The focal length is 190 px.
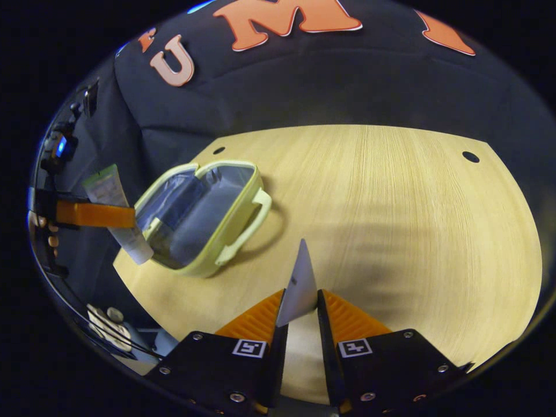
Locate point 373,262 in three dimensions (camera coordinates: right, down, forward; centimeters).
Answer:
(14.0, 9.0, 24.0)

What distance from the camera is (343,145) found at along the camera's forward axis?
45.2cm

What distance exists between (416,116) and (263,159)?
0.488 meters

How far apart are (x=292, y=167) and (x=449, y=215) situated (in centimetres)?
37.4

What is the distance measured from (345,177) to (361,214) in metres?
0.111

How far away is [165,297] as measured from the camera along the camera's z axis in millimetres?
316

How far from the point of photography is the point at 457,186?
249mm

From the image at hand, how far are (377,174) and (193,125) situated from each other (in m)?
0.814

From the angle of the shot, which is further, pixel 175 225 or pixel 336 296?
pixel 175 225

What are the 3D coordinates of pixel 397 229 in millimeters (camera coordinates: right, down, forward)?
(192, 38, 256)

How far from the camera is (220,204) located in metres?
0.426

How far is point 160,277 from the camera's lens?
35.9 centimetres

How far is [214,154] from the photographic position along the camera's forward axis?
695mm

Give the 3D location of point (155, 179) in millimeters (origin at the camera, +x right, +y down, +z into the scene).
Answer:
(-724, -193, 913)

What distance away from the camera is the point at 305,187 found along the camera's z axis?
0.392 metres

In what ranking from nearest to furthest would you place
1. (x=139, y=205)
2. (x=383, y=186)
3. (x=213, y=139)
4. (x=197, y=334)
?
1. (x=197, y=334)
2. (x=383, y=186)
3. (x=139, y=205)
4. (x=213, y=139)

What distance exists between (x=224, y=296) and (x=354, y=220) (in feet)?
0.890

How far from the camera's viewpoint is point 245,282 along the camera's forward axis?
289 millimetres

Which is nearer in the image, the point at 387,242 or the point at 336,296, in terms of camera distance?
the point at 336,296

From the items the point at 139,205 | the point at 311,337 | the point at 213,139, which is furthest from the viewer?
the point at 213,139

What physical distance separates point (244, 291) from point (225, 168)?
322 mm

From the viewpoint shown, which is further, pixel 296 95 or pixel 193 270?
pixel 296 95

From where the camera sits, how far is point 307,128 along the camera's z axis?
1.902ft
